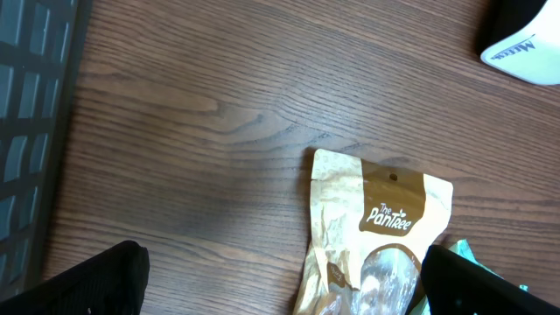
[request] Checking: how far is the point at (43, 31) from the point at (259, 175)?
(A) 17.3 cm (B) 45.5 cm (C) 73.7 cm (D) 28.1 cm
[reply] A
[request] please estimate depth for the point at (227, 144)
(A) 7.5 cm (B) 24.8 cm (C) 13.7 cm
[reply] B
[request] Estimate the camera's range to the point at (259, 175).
(A) 14.0 cm (B) 25.5 cm
[reply] B
[request] Find the distance between the point at (43, 31) and the camera.
(A) 4.1 cm (B) 31.0 cm (C) 8.0 cm (D) 15.8 cm
[reply] D
[request] Work out how far the point at (533, 135) is from the camera's viewpoint.
(A) 5.2 cm (B) 29.1 cm (C) 9.3 cm (D) 16.4 cm
[reply] B
